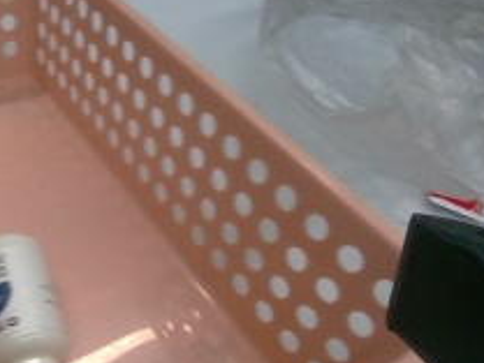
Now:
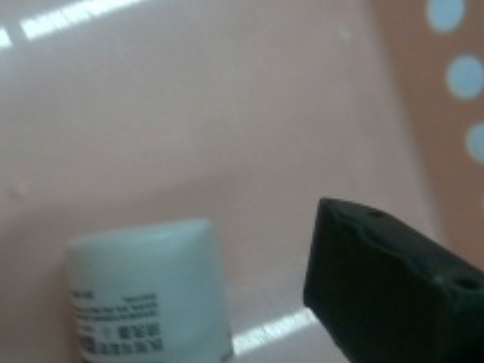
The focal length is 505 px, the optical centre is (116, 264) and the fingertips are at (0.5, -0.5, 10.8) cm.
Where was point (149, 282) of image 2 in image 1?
[0, 250]
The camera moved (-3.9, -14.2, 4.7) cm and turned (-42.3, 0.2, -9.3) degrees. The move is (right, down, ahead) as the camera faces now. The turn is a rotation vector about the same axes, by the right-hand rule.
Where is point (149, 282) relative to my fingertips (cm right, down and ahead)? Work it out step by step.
In image 1: (0, 250)
Lens distortion: small
Without the rotation = (0, 250) rotated by (42.3, -0.2, 9.3) degrees = (-4, -253)
Shift in y = -253 − 282 = -535 px
Pixels from centre = -253 − 264 = -517 px
Depth = (focal length × move down − pixels from centre × move ahead) ÷ shift = (505 × (-14.2) − (-517) × 4.7) ÷ (-535) = (-7171 − (-2429.9)) ÷ (-535) = -4741.1 ÷ (-535) = 8.9 cm
Right of the camera = (x − centre x) × depth ÷ focal length = (149 − 116) × 8.9 ÷ 505 = 0.6 cm
Down from the camera = (y − centre y) × depth ÷ focal length = (282 − 264) × 8.9 ÷ 505 = 0.3 cm
Offset = (right, down, depth) − fingertips = (0.6, 0.3, 8.9) − (0.5, -0.5, 10.8) = (0.1, 0.8, -1.9) cm
If I closed now, would that point be between the fingertips? yes
